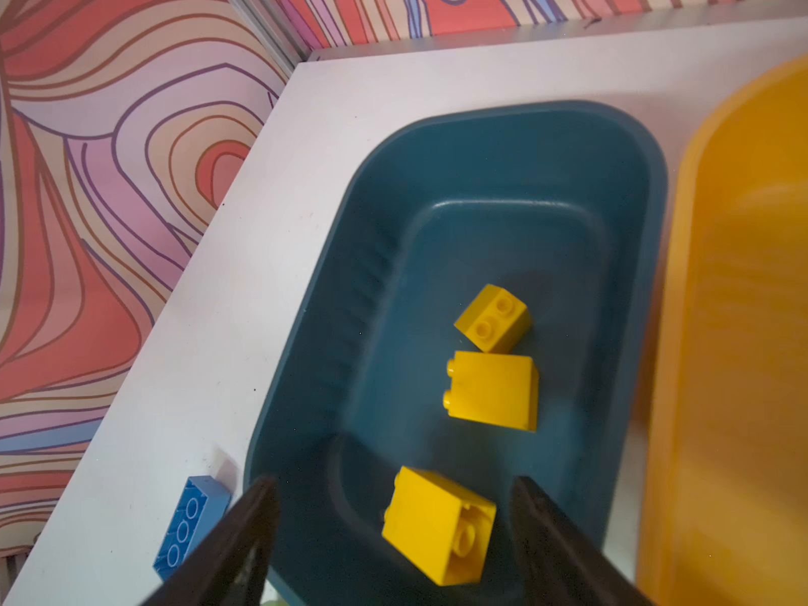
<question>To centre the yellow-orange rounded plastic tub at 766,524 in the frame, would a left or right pan of the camera help?
a. right
b. left</question>
<answer>a.</answer>
<question>After a pan to centre the yellow-orange rounded plastic tub at 766,524 that goes twice as far as needed, on which side of centre does the yellow-orange rounded plastic tub at 766,524 end up, left or right?
a. left
b. right</question>
<answer>a.</answer>
